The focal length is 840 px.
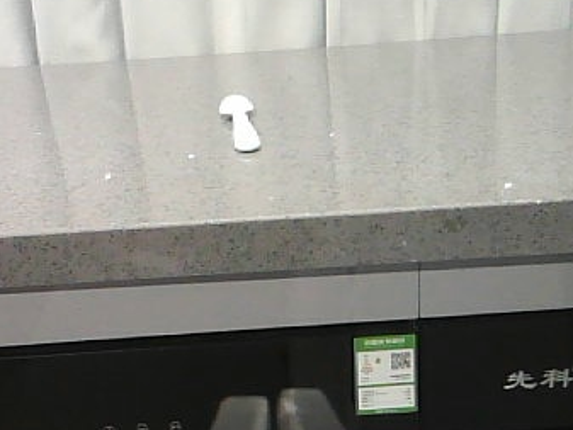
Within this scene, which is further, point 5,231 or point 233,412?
point 5,231

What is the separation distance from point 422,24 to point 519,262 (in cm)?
64.4

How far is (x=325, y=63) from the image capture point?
1029mm

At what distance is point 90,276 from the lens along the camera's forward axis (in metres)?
0.563

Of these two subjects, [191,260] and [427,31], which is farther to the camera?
[427,31]

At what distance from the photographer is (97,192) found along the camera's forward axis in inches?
24.60

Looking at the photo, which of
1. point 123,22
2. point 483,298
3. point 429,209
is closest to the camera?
point 429,209

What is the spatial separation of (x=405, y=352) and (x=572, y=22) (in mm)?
715

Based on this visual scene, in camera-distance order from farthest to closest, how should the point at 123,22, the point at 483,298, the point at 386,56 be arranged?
the point at 123,22, the point at 386,56, the point at 483,298

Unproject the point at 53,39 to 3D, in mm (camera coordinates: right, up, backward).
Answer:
(-313, 235, -1137)

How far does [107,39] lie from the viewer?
3.741 feet

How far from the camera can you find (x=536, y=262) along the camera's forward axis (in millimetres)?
575

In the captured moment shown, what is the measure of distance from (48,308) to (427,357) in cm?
26.9

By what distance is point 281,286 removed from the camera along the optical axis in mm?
577

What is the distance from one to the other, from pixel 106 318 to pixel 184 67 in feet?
1.783

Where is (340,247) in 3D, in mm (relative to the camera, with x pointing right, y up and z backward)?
(36, -22, -559)

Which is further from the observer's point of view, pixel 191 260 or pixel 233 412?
pixel 191 260

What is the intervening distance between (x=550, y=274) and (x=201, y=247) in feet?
0.779

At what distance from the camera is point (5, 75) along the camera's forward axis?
1081mm

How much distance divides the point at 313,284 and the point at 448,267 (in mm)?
91

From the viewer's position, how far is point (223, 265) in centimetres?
56.3

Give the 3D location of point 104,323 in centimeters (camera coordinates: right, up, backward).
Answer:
(-12.7, -7.6, -58.4)

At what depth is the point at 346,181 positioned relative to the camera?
2.019 feet
